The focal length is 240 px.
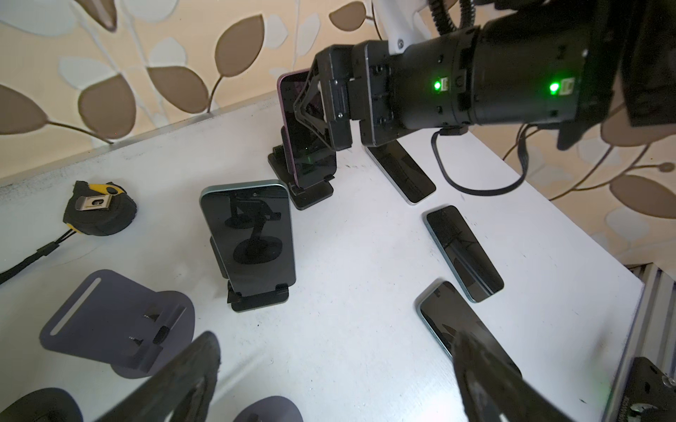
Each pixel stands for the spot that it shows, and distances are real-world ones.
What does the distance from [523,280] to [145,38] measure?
0.670 metres

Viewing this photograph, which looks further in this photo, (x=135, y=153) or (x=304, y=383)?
(x=135, y=153)

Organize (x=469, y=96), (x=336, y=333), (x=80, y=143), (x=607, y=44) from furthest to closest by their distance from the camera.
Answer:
(x=80, y=143), (x=336, y=333), (x=469, y=96), (x=607, y=44)

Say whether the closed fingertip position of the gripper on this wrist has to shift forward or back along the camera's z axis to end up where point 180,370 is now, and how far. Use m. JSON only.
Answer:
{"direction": "back", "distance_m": 0.022}

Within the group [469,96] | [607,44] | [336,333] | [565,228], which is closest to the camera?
[607,44]

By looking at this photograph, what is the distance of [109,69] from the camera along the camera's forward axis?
32.8 cm

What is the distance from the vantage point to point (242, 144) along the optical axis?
418mm

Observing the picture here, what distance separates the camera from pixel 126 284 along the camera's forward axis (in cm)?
20.9

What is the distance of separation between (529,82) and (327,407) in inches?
12.78

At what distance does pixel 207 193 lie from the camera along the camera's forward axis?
0.183 m

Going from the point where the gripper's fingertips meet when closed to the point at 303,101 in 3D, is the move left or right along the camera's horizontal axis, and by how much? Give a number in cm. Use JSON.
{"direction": "left", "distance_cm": 3.1}

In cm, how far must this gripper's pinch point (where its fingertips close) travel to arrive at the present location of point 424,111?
15.0

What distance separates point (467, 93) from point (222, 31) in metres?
0.416

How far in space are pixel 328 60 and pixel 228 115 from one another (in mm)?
351

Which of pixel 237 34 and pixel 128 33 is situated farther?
pixel 237 34

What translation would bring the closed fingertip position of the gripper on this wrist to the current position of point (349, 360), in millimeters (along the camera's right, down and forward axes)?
(15, 123, 197)

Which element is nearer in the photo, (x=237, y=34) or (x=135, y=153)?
(x=135, y=153)

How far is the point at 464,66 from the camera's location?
141 millimetres

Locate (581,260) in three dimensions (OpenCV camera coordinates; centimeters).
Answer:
(44.7, 8.5, 43.0)

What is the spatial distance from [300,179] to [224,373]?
24.1cm

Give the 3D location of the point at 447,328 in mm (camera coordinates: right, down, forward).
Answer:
(150, 152, 322)

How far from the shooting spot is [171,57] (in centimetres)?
36.5

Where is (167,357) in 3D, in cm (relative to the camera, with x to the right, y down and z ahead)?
(-18.9, 15.3, 26.1)

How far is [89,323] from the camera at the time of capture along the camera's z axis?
0.613ft

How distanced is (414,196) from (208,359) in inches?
15.27

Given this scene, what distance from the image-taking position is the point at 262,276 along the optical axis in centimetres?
26.8

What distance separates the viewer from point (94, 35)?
297 mm
